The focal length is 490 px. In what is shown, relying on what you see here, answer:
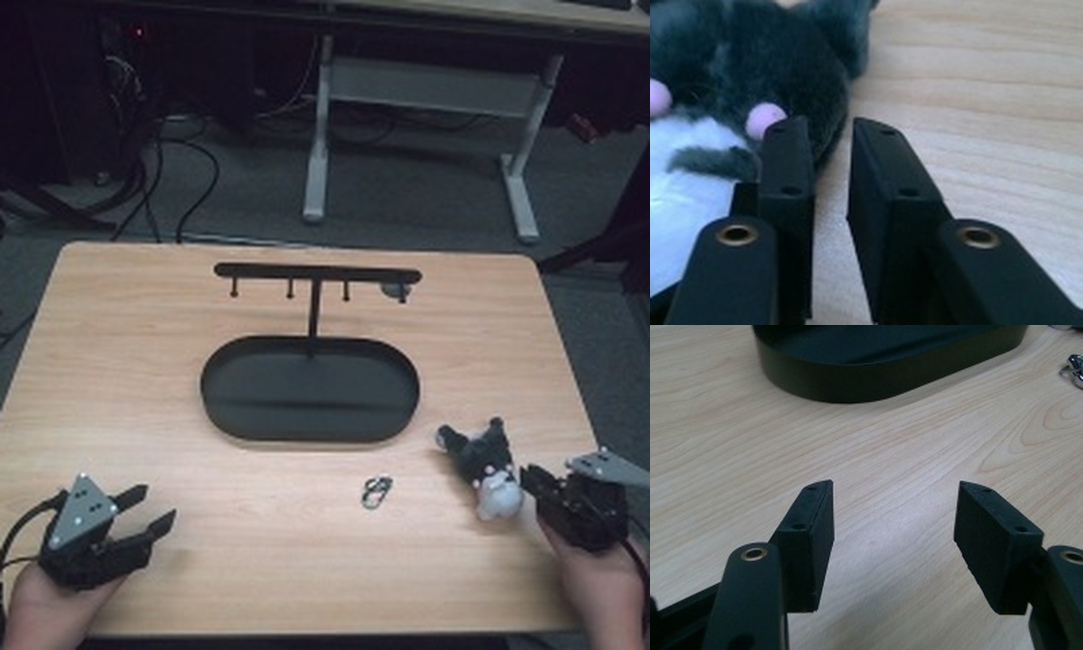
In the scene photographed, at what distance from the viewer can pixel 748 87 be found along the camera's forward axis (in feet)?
0.398

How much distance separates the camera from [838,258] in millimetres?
143

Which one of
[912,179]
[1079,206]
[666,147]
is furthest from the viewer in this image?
[1079,206]

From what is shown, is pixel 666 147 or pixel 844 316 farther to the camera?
pixel 844 316

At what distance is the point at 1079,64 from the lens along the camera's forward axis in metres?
0.190

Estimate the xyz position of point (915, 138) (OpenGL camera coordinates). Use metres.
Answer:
(0.015, 0.008, -0.167)

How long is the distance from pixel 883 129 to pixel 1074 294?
8.1 centimetres

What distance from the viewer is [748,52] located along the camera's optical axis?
0.123m

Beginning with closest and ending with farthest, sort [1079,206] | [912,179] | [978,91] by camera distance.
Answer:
[912,179], [1079,206], [978,91]

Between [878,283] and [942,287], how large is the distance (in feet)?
0.037

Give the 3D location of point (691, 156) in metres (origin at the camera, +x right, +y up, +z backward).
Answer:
(-0.036, 0.001, -0.098)

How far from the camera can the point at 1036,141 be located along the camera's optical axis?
6.70 inches

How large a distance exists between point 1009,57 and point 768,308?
15.7cm

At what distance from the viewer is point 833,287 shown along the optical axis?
0.454ft

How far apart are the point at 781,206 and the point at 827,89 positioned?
68 mm

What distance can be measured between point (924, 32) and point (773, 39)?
3.28 inches

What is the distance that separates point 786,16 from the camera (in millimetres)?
133

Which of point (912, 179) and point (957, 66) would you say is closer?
point (912, 179)

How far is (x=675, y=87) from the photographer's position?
116mm

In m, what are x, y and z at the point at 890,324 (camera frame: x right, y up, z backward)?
(0.004, -0.026, -0.083)

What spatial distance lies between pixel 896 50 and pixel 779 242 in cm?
12.8

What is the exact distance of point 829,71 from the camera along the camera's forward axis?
0.138 m
